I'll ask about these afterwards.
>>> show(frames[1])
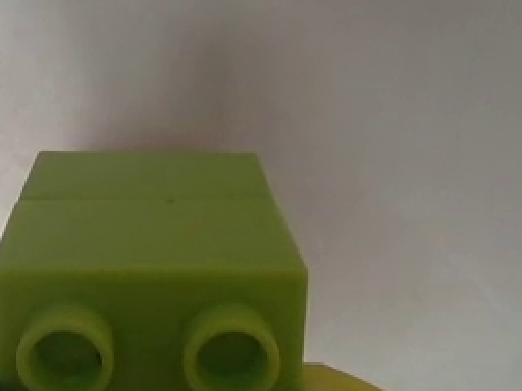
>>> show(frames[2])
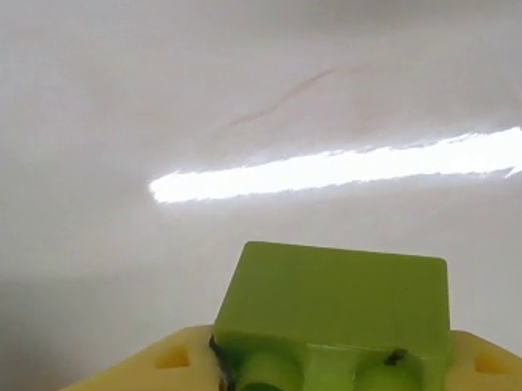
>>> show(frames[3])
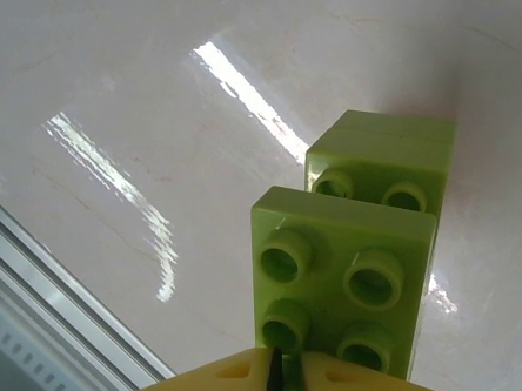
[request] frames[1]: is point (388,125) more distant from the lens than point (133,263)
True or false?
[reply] True.
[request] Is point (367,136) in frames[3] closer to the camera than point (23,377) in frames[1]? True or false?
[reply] False.
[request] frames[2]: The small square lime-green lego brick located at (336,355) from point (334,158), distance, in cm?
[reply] 9.6
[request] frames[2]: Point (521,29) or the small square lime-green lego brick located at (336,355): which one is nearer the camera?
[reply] small square lime-green lego brick located at (336,355)
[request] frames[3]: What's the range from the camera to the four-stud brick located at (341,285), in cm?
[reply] 8.4
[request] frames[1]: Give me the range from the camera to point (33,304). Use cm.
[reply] 7.8
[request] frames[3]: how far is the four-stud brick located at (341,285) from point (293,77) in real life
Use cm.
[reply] 11.3
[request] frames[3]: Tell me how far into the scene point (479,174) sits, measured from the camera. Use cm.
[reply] 16.6
